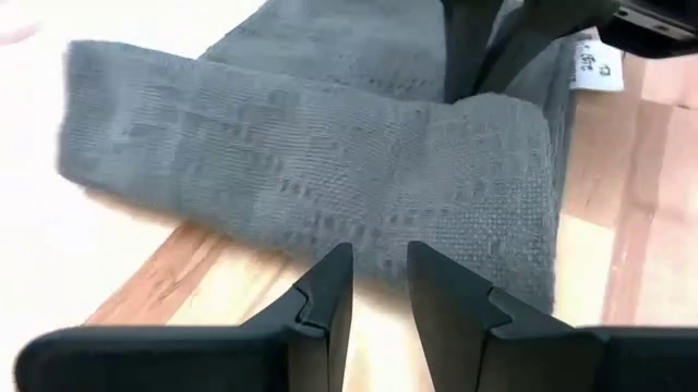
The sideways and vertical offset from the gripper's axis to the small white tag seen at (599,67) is 15cm right and 6cm up.
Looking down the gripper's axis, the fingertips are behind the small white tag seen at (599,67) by 15cm.
